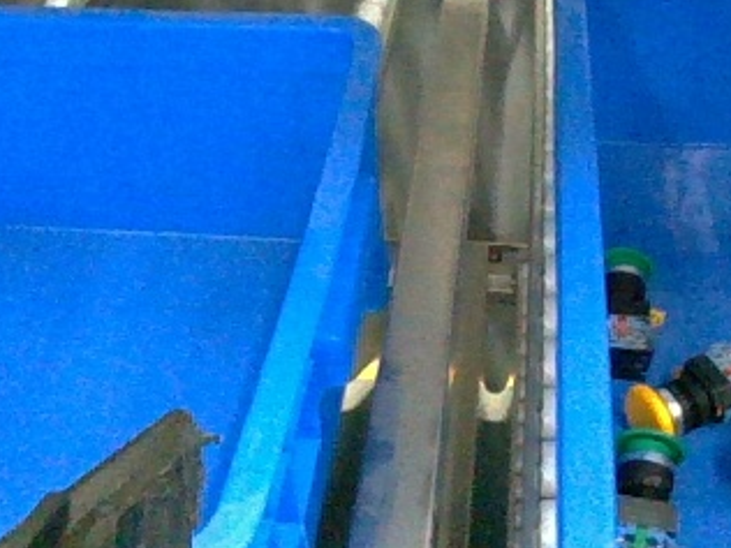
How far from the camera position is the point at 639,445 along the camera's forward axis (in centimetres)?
46.1

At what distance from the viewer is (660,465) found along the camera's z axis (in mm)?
448

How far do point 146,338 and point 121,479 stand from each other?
0.507 metres

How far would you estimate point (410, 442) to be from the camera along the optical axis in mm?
460

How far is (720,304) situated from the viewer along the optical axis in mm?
578

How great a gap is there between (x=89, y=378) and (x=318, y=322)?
0.248 m

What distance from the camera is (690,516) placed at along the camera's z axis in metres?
0.458

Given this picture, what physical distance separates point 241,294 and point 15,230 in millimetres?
178

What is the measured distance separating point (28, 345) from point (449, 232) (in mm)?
264

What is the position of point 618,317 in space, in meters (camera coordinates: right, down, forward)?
(0.151, 0.026, 0.540)

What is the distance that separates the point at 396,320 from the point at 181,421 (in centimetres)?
41.9

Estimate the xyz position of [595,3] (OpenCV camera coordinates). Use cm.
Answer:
(16.9, -19.9, 65.7)

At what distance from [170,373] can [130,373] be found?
0.023 metres

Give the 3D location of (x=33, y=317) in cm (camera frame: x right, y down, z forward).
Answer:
(-20.4, 2.7, 60.5)

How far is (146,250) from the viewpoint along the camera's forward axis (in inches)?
25.09

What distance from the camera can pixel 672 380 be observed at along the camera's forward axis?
50.7 cm

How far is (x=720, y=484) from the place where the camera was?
470mm

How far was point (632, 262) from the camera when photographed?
582mm
